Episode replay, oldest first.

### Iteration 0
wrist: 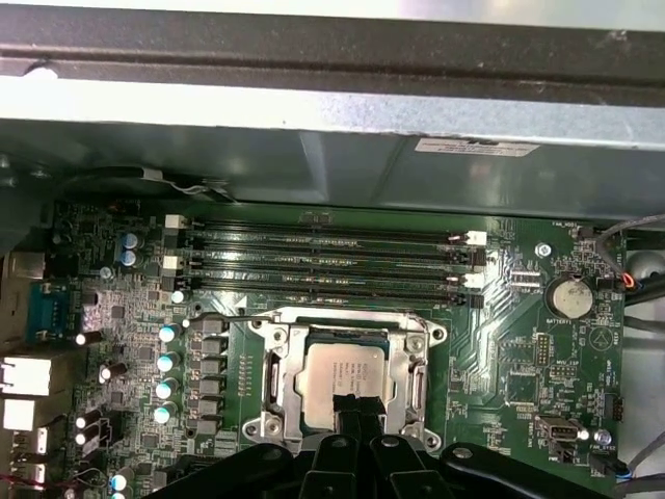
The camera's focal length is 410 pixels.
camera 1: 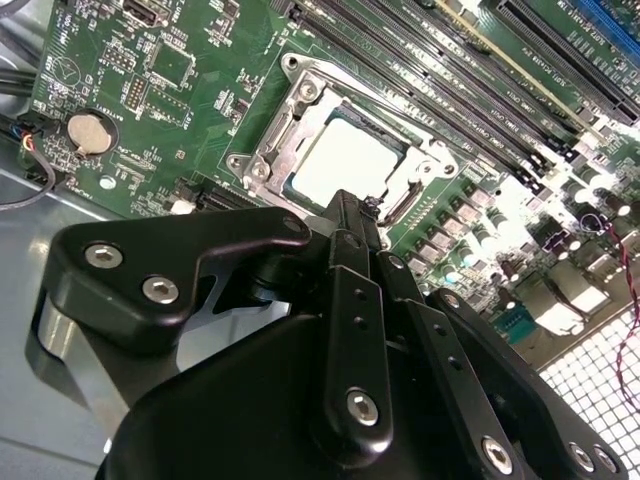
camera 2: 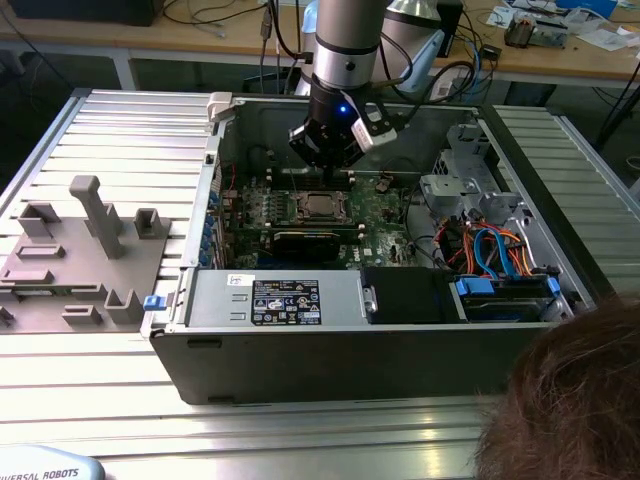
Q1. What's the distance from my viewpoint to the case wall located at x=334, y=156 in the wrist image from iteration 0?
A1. 4.9 in

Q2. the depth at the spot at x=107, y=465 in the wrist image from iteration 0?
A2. 8.4 in


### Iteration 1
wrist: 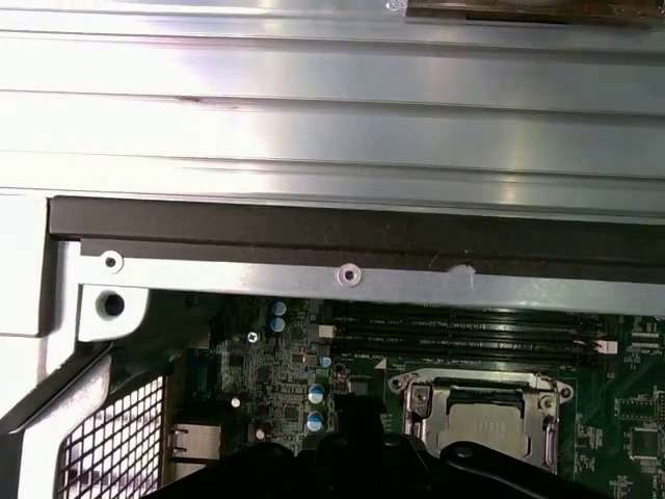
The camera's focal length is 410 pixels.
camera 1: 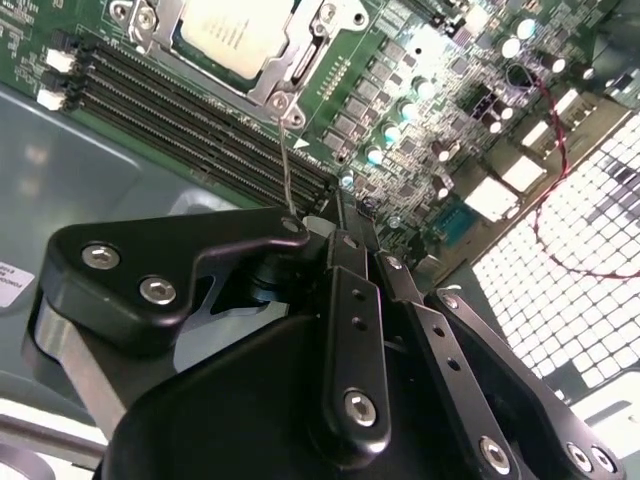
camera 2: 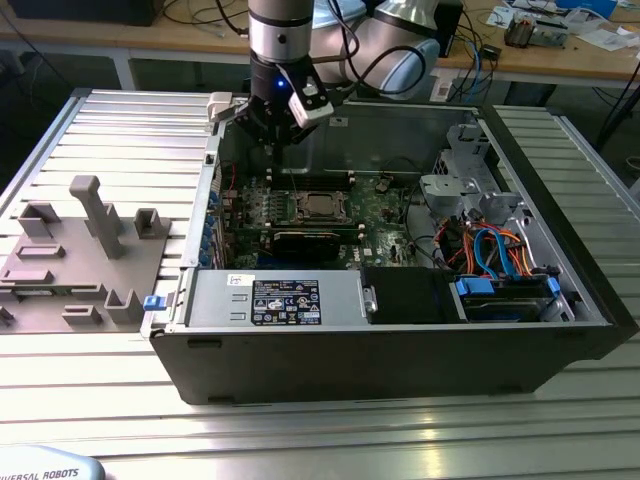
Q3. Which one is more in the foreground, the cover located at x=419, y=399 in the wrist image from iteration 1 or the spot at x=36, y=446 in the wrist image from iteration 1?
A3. The spot at x=36, y=446 in the wrist image from iteration 1

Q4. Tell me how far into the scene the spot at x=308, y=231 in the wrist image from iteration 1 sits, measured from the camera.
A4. 3.3 in

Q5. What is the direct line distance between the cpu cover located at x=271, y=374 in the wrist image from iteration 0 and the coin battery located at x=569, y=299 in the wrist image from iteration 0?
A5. 6.1 in

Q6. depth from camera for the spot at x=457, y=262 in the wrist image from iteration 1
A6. 3.3 in

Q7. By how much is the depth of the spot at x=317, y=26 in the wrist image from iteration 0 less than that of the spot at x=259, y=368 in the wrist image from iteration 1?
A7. 6.5 in

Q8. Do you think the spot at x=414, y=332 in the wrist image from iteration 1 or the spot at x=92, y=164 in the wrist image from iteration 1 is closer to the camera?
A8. The spot at x=414, y=332 in the wrist image from iteration 1

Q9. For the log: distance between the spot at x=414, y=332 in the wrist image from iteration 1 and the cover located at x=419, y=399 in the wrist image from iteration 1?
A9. 1.4 in

